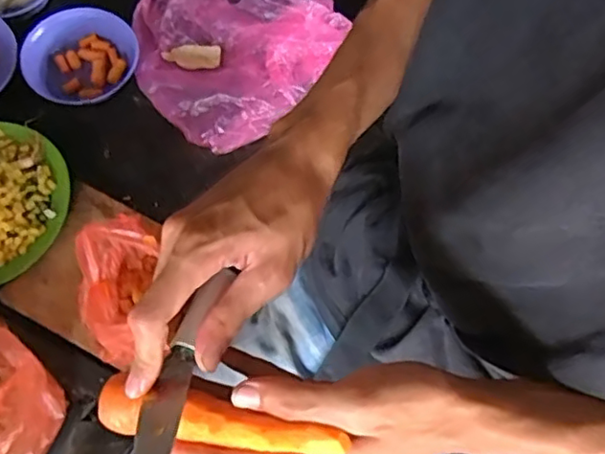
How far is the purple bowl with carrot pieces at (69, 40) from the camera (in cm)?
80.4
